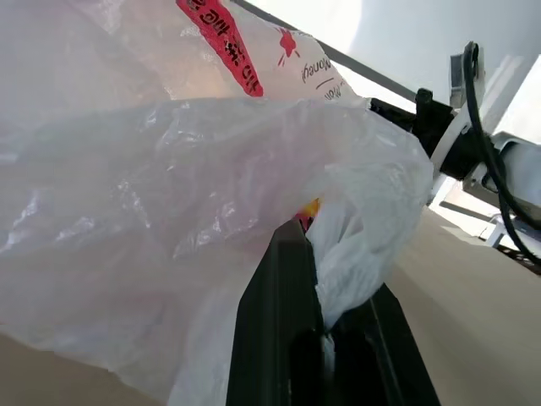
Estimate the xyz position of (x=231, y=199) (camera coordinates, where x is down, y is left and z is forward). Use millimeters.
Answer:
(-1, 12, 105)

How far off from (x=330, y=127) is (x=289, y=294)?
6.0 cm

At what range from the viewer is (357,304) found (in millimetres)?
61

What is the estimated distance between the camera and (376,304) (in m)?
0.062

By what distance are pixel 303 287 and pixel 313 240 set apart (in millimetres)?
13

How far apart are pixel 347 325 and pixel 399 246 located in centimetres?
2.1

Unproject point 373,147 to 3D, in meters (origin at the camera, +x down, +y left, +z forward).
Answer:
(-0.016, -0.029, 0.093)

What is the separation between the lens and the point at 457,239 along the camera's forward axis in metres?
0.537

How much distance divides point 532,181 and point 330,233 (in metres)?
0.218

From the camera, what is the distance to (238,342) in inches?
2.45

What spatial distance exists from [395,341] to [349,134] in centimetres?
6.2

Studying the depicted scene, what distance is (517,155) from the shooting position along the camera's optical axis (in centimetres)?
22.1

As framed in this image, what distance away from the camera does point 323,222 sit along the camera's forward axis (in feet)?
0.239

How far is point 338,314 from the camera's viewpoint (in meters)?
0.061

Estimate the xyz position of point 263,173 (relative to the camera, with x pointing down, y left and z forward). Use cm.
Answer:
(-0.9, 0.2, 10.4)

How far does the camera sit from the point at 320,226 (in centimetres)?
7.3

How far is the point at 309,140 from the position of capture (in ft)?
0.343

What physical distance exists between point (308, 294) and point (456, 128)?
0.226 m
